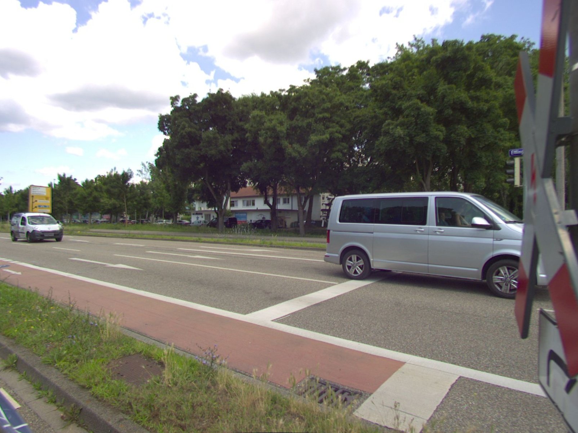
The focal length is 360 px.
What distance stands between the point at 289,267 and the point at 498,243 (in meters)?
5.17

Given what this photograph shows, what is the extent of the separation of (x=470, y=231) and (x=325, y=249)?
10.5 ft

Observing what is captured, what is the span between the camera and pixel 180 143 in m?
31.0

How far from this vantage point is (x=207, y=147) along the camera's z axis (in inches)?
1184

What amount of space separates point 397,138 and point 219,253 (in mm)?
12200

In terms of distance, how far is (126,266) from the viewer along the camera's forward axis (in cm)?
1044

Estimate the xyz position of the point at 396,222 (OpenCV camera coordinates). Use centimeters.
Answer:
(235, 12, 797)

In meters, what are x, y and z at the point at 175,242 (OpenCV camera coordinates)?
(-6.70, 1.48, 21.03)

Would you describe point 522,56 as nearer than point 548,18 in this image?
No

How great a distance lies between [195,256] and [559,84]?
1285 cm

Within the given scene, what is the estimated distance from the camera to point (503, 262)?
6666mm

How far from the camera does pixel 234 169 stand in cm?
3336

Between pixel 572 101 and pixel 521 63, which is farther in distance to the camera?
pixel 521 63

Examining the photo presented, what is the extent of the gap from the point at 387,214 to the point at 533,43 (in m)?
6.34

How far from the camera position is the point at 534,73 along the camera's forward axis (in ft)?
4.99

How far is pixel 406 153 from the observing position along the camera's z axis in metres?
21.2

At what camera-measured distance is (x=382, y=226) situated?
782 centimetres

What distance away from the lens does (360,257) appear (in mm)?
8145

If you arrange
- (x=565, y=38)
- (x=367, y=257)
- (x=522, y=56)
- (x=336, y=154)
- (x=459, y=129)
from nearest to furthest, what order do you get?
(x=565, y=38) → (x=522, y=56) → (x=367, y=257) → (x=459, y=129) → (x=336, y=154)

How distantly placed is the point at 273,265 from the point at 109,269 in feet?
15.2

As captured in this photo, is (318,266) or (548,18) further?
(318,266)

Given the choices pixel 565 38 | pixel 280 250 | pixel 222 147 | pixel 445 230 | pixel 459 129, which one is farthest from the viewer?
pixel 222 147

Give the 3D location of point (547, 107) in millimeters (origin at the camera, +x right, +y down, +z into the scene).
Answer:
(910, -374, 1298)
